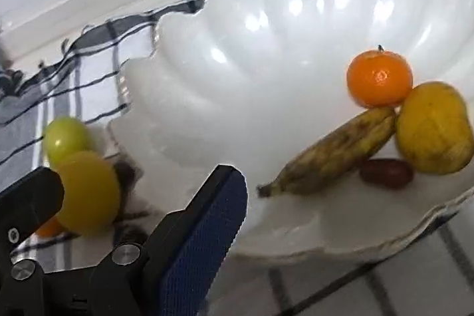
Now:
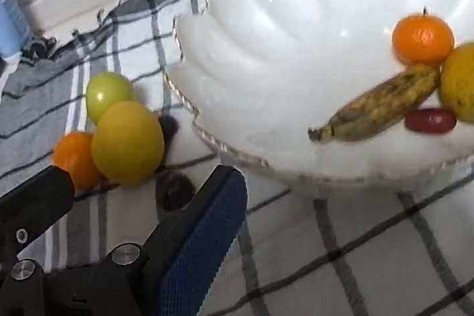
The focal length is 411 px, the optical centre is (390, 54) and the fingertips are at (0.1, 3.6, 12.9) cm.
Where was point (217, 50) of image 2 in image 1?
[167, 94]
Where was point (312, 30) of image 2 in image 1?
[269, 64]
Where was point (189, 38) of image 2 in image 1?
[138, 83]
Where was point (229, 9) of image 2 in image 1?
[179, 48]
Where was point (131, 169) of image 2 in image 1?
[89, 221]
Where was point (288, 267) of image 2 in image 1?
out of view
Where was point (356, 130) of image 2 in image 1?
[307, 186]
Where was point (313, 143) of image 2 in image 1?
[262, 200]
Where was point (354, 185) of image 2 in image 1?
[294, 259]
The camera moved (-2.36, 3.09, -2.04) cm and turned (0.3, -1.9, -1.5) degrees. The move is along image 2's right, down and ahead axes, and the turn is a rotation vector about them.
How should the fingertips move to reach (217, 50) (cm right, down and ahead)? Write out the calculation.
In image 1: (167, 94)
Lens distortion: too large to triangulate
Depth ~ 30.5 cm
Right of the camera ~ -13.7 cm
Down from the camera ~ -0.3 cm
From the fingertips = (right, down, depth) - fingertips = (-13.7, -0.3, 30.5) - (0.1, 3.6, 12.9) = (-13.8, -3.9, 17.6) cm
If I closed now, would that point be between the fingertips? no
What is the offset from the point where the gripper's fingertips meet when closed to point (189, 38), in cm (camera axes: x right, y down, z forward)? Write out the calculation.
In image 1: (138, 83)
Lens distortion: too large to triangulate
Depth ~ 28.1 cm
Right of the camera ~ -15.0 cm
Down from the camera ~ -1.2 cm
From the fingertips = (right, down, depth) - fingertips = (-15.0, -1.2, 28.1) - (0.1, 3.6, 12.9) = (-15.1, -4.8, 15.2) cm
If I closed now, would that point be between the fingertips? no
